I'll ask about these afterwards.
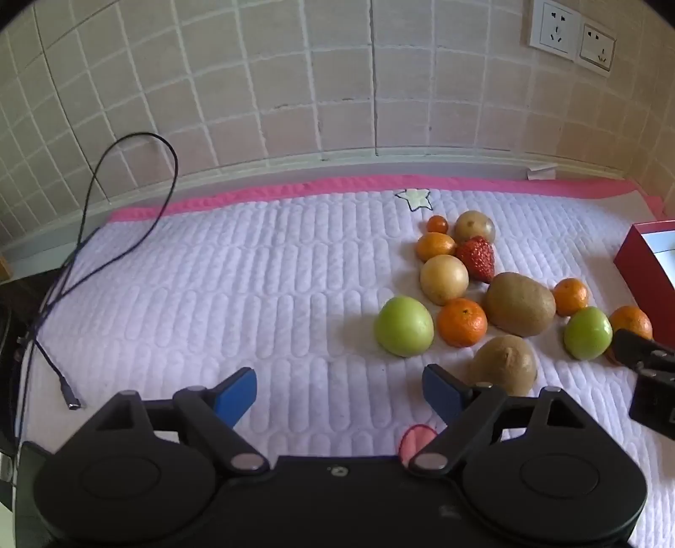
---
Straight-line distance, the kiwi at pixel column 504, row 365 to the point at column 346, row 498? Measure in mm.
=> 164 mm.
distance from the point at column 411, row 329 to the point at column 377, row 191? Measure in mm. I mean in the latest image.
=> 206 mm.
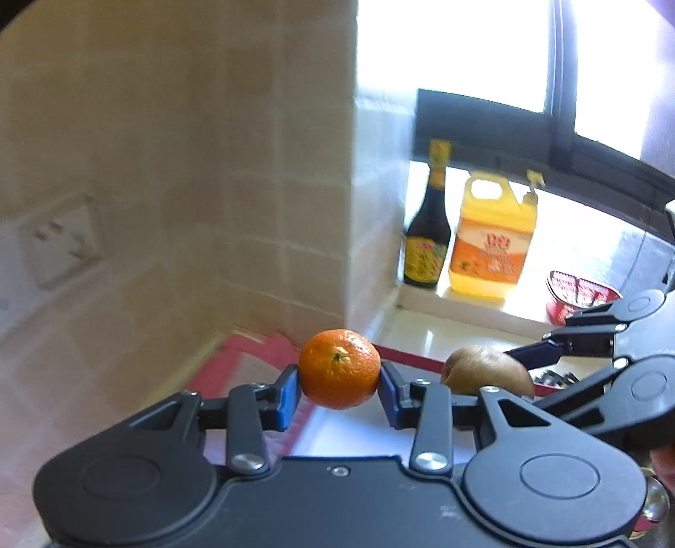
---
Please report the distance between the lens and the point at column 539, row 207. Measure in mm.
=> 464 mm.
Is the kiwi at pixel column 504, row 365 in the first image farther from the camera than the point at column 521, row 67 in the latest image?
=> No.
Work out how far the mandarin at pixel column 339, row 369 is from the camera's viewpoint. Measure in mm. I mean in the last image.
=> 129 mm.
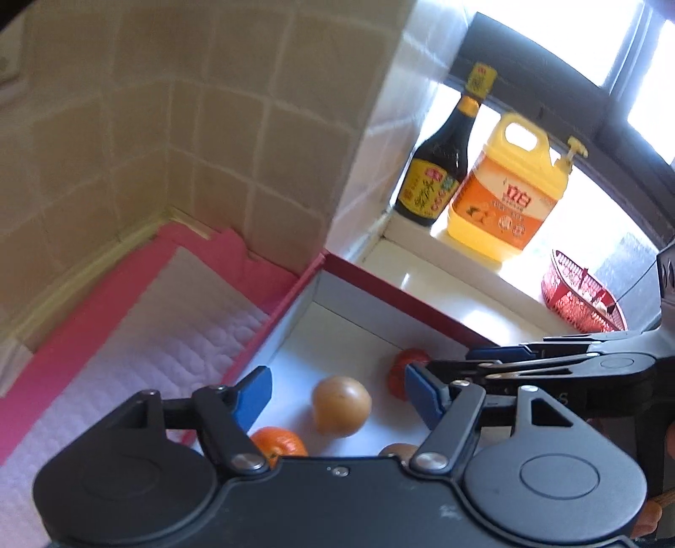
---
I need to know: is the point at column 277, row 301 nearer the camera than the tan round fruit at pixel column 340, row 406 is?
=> No.
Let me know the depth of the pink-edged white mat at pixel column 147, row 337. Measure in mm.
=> 219 mm.
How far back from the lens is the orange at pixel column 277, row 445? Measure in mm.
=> 178 mm.
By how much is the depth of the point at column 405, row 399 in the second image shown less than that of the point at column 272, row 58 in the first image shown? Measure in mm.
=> 180 mm.
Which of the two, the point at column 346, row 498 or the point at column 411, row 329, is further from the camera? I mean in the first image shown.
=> The point at column 411, row 329.
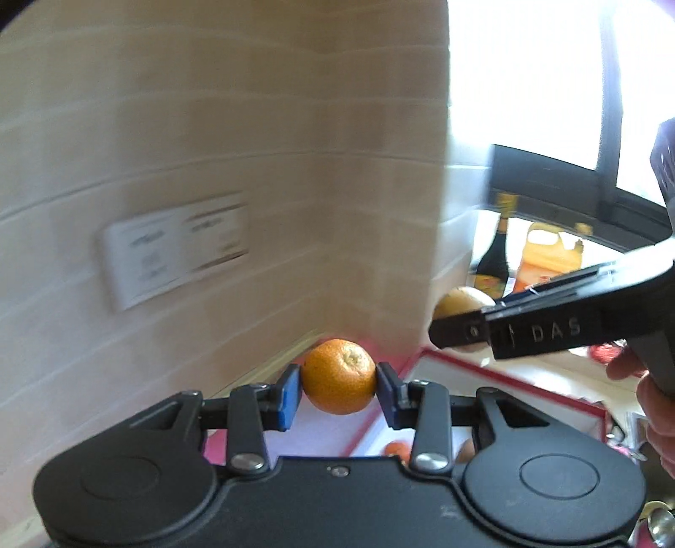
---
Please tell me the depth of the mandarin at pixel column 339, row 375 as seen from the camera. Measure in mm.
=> 129 mm.
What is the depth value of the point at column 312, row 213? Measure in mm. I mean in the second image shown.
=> 300 mm.
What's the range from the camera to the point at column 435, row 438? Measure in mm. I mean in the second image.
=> 68 mm.
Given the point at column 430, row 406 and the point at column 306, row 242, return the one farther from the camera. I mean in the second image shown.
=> The point at column 306, row 242.
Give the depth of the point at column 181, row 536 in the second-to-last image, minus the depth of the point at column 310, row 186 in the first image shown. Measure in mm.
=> -340 mm.
